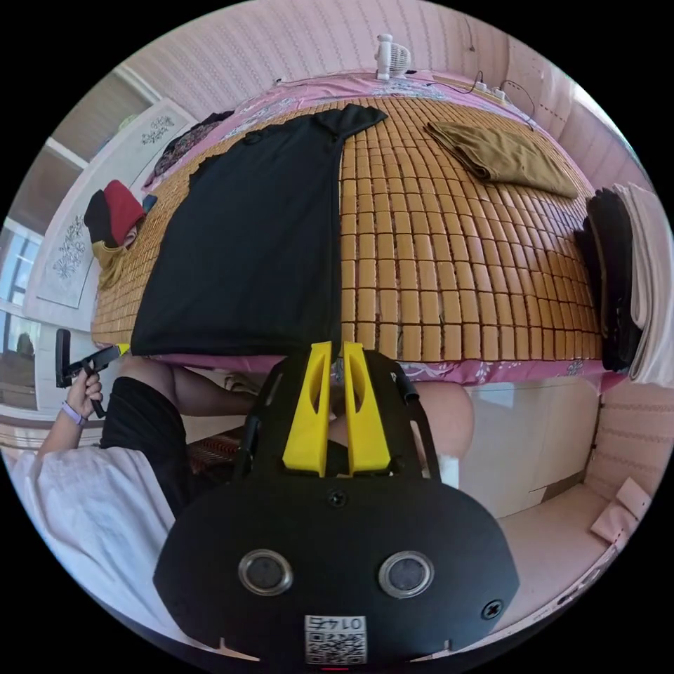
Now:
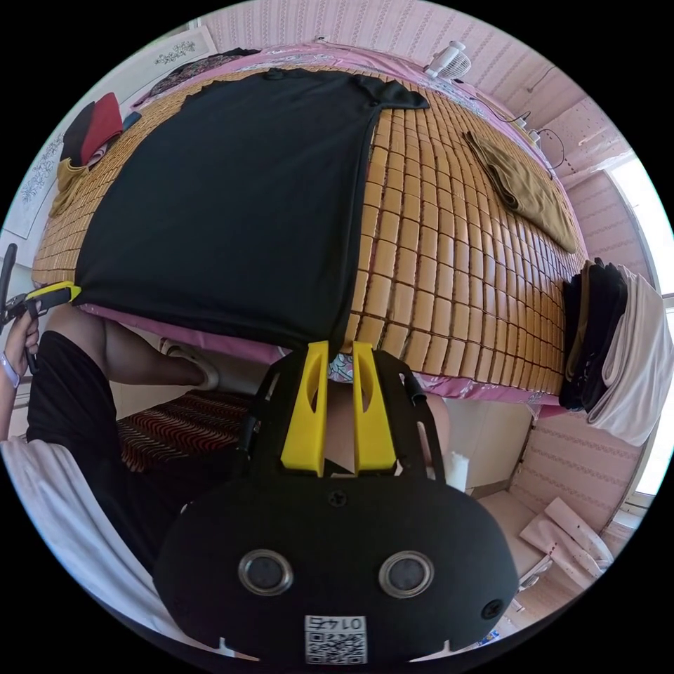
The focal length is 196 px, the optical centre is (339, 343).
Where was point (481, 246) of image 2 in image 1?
[462, 230]
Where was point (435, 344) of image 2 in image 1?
[429, 333]
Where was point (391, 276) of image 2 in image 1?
[374, 286]
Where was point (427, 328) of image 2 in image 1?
[417, 320]
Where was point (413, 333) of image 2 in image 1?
[404, 328]
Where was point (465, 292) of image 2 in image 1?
[452, 278]
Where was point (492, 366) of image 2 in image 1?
[500, 341]
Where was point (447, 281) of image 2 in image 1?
[430, 274]
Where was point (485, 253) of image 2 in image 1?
[467, 234]
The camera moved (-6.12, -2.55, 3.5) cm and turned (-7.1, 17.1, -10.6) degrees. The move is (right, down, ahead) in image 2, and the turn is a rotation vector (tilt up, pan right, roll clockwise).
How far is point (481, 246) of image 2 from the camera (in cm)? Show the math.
In image 1: (462, 230)
Lens distortion: too large to triangulate
Estimated depth: about 20.1 cm
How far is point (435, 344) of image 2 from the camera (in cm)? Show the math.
In image 1: (429, 333)
Lens distortion: too large to triangulate
Estimated depth: about 18.7 cm
